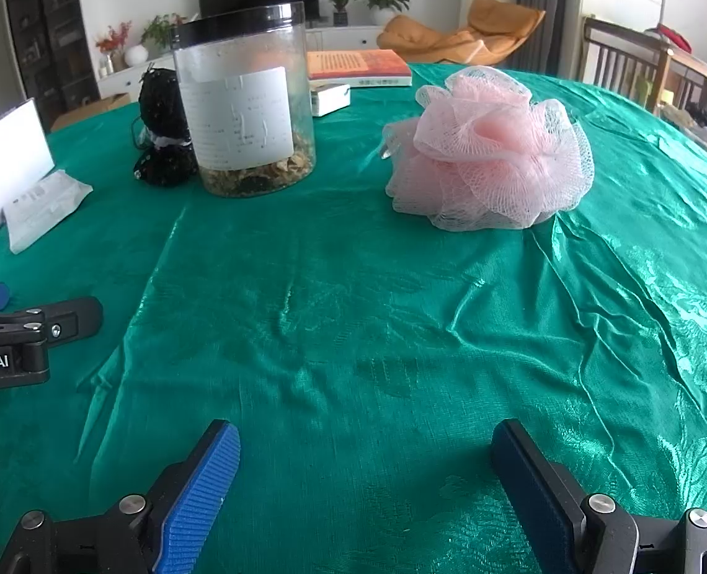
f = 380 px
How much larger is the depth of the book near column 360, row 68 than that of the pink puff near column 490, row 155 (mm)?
around 264 millimetres
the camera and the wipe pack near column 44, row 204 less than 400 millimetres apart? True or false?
true
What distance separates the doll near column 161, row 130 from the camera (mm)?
around 242 millimetres
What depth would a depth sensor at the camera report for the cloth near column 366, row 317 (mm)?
around 154 millimetres
